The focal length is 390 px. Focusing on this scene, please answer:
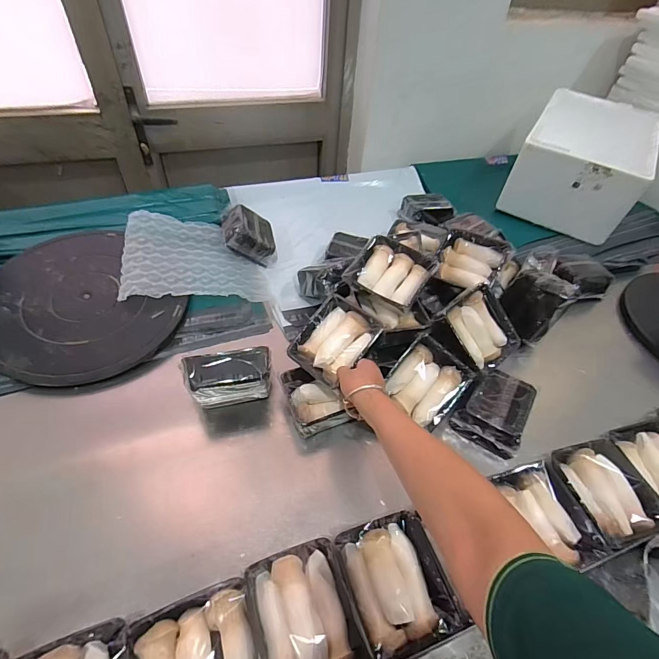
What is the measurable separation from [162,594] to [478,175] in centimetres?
133.6

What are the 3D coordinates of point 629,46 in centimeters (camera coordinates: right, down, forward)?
(100.1, -94.4, 130.0)

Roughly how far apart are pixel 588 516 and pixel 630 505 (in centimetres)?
8.9

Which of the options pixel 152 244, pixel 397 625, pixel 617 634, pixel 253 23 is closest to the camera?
pixel 617 634

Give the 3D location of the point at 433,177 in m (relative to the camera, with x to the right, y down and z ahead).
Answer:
(0.352, -0.514, 1.313)

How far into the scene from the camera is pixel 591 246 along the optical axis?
1.134 meters

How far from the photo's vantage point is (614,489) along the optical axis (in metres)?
0.587

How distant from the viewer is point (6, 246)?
2.872 feet

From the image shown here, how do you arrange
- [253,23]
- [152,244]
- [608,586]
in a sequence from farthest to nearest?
[253,23], [152,244], [608,586]

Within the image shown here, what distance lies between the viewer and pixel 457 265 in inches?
33.21

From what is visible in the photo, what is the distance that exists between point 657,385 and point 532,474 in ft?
1.497

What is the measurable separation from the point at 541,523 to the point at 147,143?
1.331 meters

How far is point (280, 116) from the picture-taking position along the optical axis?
4.155 feet

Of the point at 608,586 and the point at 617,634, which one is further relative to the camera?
the point at 608,586

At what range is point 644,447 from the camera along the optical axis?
0.646 metres

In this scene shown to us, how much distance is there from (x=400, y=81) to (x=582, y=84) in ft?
2.570

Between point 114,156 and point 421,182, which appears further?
point 421,182

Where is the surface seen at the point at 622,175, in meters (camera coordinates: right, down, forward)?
(0.748, -0.393, 0.987)

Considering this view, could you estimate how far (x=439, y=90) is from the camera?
1238 millimetres

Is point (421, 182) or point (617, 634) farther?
point (421, 182)

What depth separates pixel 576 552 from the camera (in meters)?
0.527

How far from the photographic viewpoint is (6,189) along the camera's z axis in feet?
3.693

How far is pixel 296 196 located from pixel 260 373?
73.9cm
